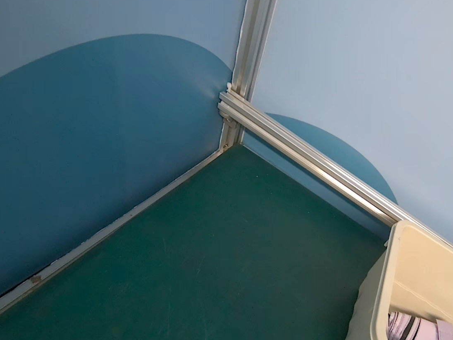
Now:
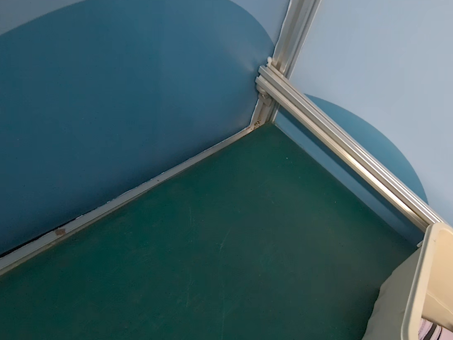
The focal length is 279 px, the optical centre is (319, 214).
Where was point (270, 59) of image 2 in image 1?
[229, 84]
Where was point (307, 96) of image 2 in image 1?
[270, 116]
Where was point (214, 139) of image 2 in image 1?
[184, 166]
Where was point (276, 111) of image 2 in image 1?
[243, 132]
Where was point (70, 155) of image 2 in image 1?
[37, 204]
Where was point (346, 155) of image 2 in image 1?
[314, 166]
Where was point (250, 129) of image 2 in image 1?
[219, 152]
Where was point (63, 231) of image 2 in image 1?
[39, 278]
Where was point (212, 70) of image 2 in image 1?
[172, 103]
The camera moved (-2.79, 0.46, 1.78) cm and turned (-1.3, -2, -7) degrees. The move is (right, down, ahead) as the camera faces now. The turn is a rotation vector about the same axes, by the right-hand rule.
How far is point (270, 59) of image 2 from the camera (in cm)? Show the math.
Match in image 1: (229, 84)
Lens distortion: small, but non-square pixels can throw off triangulation
Depth ≈ 46.5 cm
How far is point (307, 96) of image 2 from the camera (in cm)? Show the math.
Match in image 1: (270, 116)
Lens distortion: small, but non-square pixels can throw off triangulation
Depth ≈ 50.1 cm
